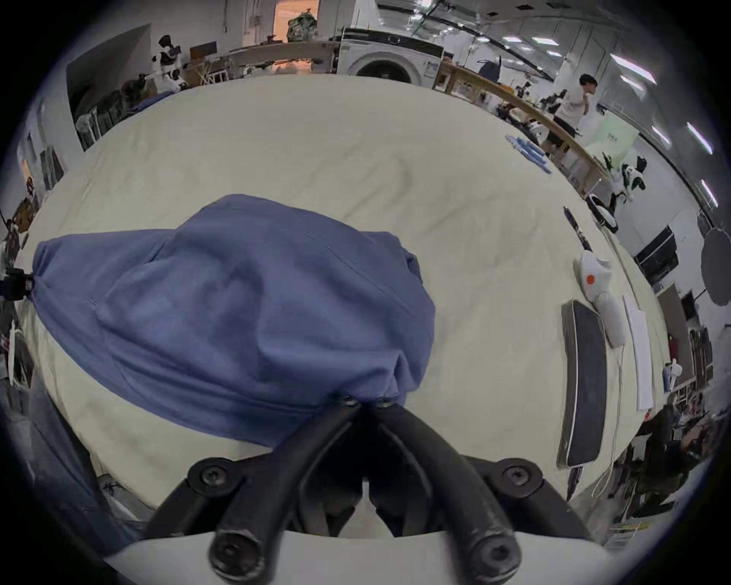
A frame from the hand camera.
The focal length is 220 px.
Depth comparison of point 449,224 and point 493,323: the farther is point 449,224.
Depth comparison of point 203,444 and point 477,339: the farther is point 477,339.
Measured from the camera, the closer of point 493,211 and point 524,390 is point 524,390.
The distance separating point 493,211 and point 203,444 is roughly 0.335 m.
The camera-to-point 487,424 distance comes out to 0.114 m.
